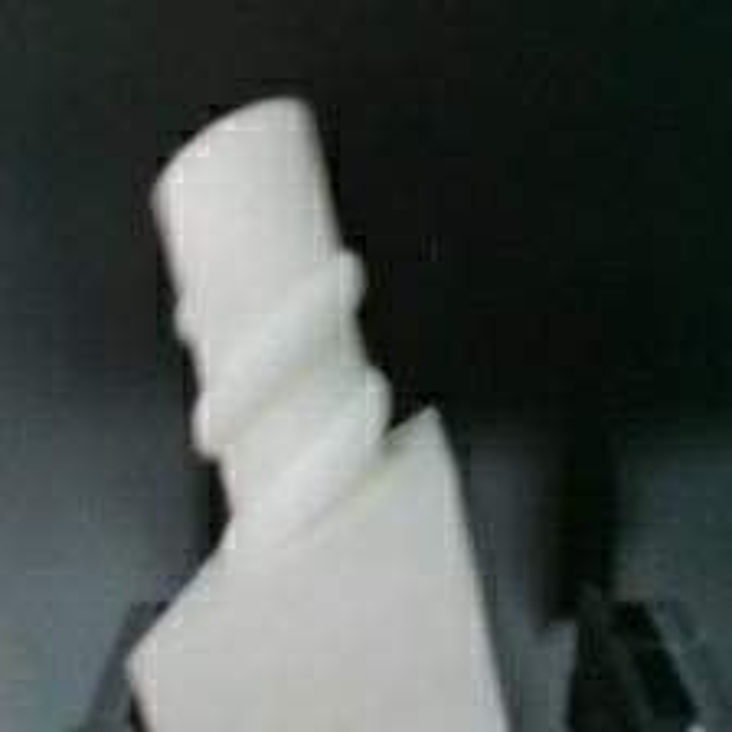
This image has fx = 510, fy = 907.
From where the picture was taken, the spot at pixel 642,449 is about 8.7 centimetres away.
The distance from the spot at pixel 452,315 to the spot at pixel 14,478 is 7.4 centimetres.
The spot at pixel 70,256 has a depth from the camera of 8.1 centimetres.
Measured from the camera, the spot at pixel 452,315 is 8.3 centimetres away.
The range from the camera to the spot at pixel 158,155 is 7.8 centimetres.
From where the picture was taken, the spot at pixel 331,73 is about 7.7 centimetres away.
